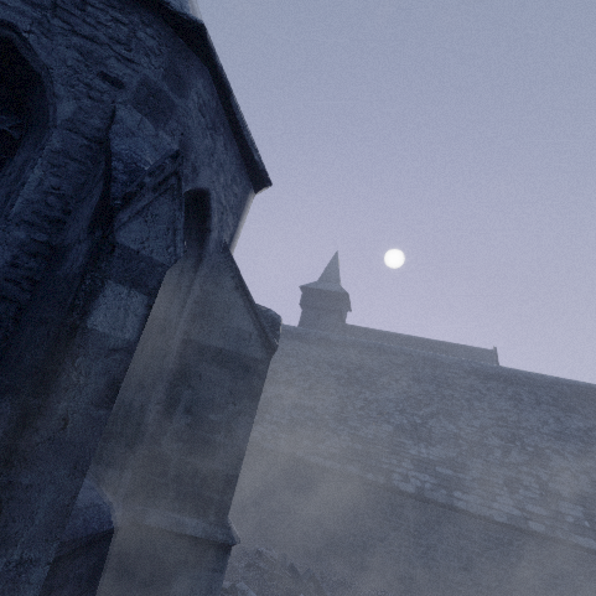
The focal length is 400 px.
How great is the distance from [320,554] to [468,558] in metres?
4.48

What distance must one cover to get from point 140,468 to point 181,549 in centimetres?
109

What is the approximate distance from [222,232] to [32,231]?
3023mm

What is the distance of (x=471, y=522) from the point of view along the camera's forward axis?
42.0 ft

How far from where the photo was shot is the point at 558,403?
17785 mm

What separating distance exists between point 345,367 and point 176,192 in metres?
17.5

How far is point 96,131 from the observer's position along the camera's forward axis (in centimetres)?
348

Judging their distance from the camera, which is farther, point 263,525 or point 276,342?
point 263,525

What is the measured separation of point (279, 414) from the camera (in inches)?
635

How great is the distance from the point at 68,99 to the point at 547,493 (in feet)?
53.8

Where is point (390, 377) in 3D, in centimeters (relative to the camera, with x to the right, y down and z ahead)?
(428, 366, 1899)

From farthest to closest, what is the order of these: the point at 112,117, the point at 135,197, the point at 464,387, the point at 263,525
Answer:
1. the point at 464,387
2. the point at 263,525
3. the point at 112,117
4. the point at 135,197

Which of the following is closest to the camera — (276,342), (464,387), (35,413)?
(35,413)

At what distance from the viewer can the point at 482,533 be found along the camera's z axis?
1265cm

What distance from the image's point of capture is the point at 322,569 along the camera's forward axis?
12285 mm

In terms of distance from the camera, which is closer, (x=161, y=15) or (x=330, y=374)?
(x=161, y=15)

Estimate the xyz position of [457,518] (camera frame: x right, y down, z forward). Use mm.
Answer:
(4903, 6803, 12886)

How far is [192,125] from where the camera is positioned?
14.5 ft

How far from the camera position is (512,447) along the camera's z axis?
15.3 m

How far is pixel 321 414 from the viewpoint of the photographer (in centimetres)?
1626

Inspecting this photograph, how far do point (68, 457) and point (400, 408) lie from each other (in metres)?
15.9

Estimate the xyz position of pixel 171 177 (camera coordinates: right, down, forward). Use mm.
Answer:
(-961, -912, 2907)
